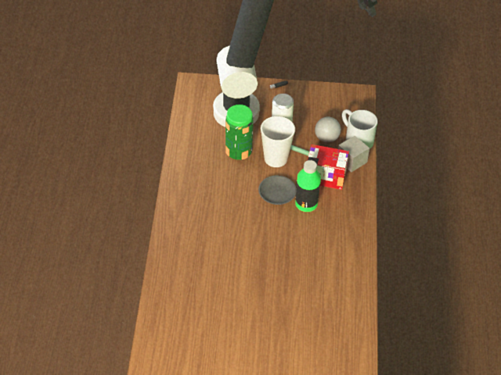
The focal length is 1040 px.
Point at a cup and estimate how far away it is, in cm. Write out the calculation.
Pixel: (277, 140)
Opposite edges: (277, 116), (277, 166)
Apparent size = 166 − 116 = 50 px
True size ≈ 12.8 cm
Depth = focal length × true size ÷ apparent size = 1040 × 12.8 ÷ 50 = 266.2 cm
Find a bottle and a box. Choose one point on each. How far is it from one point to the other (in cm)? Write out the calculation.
Bottle: at (308, 187), depth ≈ 249.3 cm
Box: at (329, 165), depth ≈ 256.1 cm
Difference across the image ≈ 8.0 cm
Depth difference = 256.1 − 249.3 = 6.8 cm
Distance = √(difference across the image² + depth difference²) = √(8.0² + 6.8²) = 10.5 cm
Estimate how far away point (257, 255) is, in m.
2.48
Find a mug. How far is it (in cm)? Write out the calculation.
Pixel: (361, 126)
Opposite edges: (346, 125), (375, 130)
Apparent size = √((375 − 346)² + (130 − 125)²) = 29 px
True size ≈ 7.4 cm
Depth = focal length × true size ÷ apparent size = 1040 × 7.4 ÷ 29 = 265.4 cm
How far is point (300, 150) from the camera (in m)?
2.68
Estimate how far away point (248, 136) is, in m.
2.61
